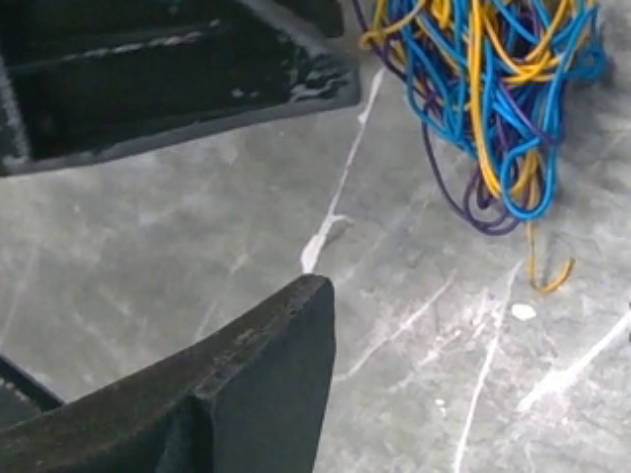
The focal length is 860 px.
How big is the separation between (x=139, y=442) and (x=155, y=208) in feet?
1.00

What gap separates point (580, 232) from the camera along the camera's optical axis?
0.884ft

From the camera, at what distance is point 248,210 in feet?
1.15

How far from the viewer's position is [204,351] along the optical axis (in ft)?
0.36

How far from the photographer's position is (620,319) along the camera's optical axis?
0.860ft

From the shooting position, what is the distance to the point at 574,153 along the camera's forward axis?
10.61 inches

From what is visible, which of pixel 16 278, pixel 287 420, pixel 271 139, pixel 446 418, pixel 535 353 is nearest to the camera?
pixel 287 420

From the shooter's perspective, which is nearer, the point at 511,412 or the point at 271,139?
the point at 511,412

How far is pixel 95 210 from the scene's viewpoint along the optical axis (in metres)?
0.40

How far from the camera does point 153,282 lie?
38.2 centimetres

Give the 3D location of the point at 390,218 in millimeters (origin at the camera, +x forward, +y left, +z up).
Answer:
(313, -28, 6)

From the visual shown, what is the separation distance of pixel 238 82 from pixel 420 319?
0.404 ft

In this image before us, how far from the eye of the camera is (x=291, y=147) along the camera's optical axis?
0.34m

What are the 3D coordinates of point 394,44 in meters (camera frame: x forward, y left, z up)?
(0.296, -0.028, 0.066)

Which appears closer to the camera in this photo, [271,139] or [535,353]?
[535,353]

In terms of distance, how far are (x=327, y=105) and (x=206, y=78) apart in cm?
3.0

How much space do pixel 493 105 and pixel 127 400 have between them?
0.595 feet

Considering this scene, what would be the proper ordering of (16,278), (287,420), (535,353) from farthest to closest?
(16,278)
(535,353)
(287,420)

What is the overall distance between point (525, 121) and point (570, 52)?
0.03 m

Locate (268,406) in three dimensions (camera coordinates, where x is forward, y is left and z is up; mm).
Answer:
(112, 5, -21)

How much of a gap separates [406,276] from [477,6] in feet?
0.34

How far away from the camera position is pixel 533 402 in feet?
0.92
